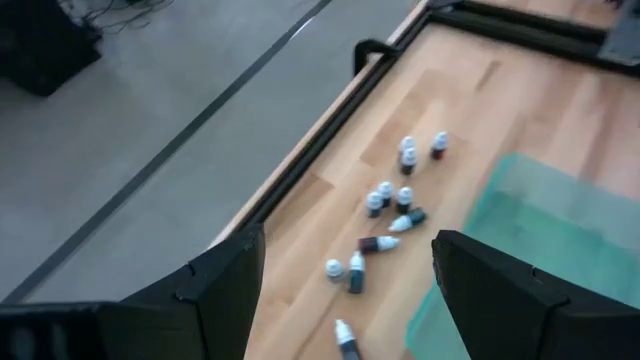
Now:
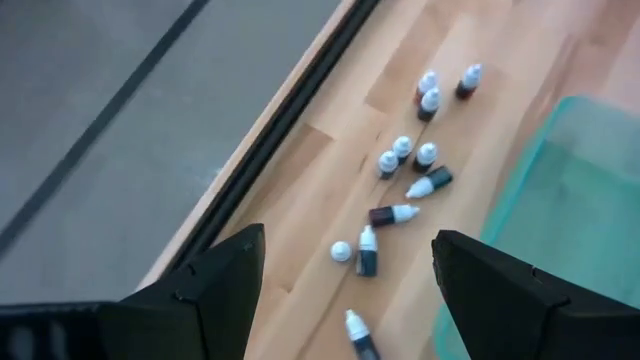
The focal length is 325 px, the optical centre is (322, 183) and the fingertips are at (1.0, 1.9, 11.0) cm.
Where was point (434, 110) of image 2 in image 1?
[412, 165]
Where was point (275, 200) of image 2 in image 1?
[284, 232]
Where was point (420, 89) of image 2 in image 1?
[401, 149]
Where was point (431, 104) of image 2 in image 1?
[409, 159]
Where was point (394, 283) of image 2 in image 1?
[378, 299]
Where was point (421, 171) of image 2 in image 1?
[403, 212]
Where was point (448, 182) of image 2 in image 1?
[423, 220]
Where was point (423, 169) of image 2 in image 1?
[404, 209]
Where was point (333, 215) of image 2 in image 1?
[330, 243]
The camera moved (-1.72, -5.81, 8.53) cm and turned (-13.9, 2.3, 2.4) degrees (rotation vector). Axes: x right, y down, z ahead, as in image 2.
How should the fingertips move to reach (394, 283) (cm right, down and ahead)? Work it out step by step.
Same point in image 1: (378, 299)
Lens distortion: small
With the camera's turn undone = (378, 299) rotated by (13.9, -2.3, -2.4) degrees = (365, 213)
Shift in y = 213 - 283 = -70 px
Pixels from centre = 213 - 183 = 30 px
Depth = (focal length · move down - pixels from centre · move ahead) / shift = (325 · (-5.81) - 30 · 8.53) / (-70) = (-1888.25 - 255.9) / (-70) = -2144.15 / (-70) = 30.6 cm
Right of the camera = (x - centre x) · depth / focal length = (394 - 322) · 30.6 / 325 = 6.8 cm
Down from the camera = (y - centre y) · depth / focal length = (283 - 183) · 30.6 / 325 = 9.4 cm
Offset = (right, down, depth) - fingertips = (6.8, 9.4, 30.6) - (1.0, 1.9, 11.0) = (5.8, 7.5, 19.6) cm
Would closing now pinch that exact spot? no
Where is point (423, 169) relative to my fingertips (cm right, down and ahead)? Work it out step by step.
Same point in image 1: (404, 209)
Lens distortion: small
With the camera's turn undone = (404, 209) rotated by (13.9, -2.3, -2.4) degrees = (390, 127)
Shift in y = 127 - 169 = -42 px
Pixels from centre = 127 - 183 = -56 px
Depth = (focal length · move down - pixels from centre · move ahead) / shift = (325 · (-5.81) - (-56) · 8.53) / (-42) = (-1888.25 - (-477.68)) / (-42) = -1410.57 / (-42) = 33.6 cm
Right of the camera = (x - centre x) · depth / focal length = (423 - 322) · 33.6 / 325 = 10.4 cm
Down from the camera = (y - centre y) · depth / focal length = (169 - 183) · 33.6 / 325 = -1.4 cm
Offset = (right, down, depth) - fingertips = (10.4, -1.4, 33.6) - (1.0, 1.9, 11.0) = (9.4, -3.3, 22.6) cm
Would closing now pinch that exact spot? no
